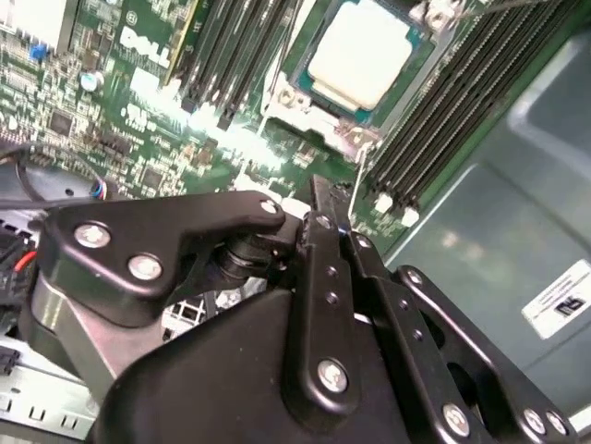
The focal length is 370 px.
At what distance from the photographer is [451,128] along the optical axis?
21.1 centimetres

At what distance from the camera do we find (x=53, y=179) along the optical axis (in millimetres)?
242

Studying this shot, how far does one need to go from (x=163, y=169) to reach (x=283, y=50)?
10.1cm

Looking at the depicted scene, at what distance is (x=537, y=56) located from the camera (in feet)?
0.63

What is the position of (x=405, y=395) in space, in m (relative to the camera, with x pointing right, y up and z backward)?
(0.022, -0.035, -0.072)

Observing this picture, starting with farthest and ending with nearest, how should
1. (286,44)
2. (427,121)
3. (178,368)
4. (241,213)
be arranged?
(427,121) > (286,44) > (241,213) > (178,368)

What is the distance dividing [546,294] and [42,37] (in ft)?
0.85

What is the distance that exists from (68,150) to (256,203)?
17.0cm

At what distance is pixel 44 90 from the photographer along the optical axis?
0.20m

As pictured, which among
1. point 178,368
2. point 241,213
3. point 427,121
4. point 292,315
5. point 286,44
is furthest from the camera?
point 427,121

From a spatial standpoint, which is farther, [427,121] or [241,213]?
[427,121]

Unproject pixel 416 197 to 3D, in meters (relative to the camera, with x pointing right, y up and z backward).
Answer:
(0.078, 0.014, -0.232)

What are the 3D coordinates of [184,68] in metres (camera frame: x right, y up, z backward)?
(-0.056, 0.077, -0.186)

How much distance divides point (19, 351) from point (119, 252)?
0.18 metres

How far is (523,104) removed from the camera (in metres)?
0.20

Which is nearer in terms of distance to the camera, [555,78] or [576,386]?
[576,386]

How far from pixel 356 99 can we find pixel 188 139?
0.10 metres

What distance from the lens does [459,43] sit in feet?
0.62

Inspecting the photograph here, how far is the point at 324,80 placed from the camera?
0.629ft

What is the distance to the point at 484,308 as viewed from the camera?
166 millimetres

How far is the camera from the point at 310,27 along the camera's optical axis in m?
0.18

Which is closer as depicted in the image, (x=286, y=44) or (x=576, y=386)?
(x=576, y=386)
